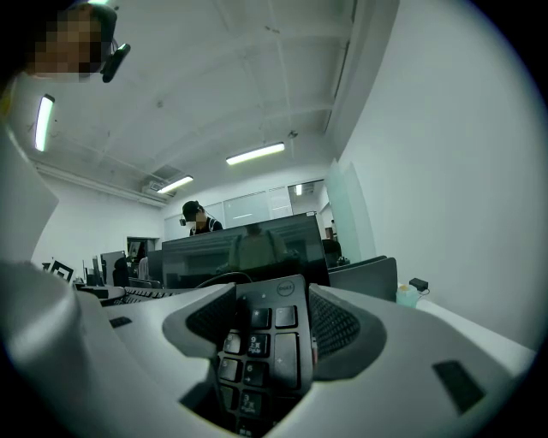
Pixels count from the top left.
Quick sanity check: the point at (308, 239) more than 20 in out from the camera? no
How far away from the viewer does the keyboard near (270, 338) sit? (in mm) roughly 78 mm
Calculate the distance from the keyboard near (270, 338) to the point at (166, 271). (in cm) roughly 52.9 cm
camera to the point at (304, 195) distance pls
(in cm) roughly 315.7 cm
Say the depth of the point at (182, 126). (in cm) roughly 193.8 cm
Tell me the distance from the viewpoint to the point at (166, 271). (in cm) roughly 39.8 cm
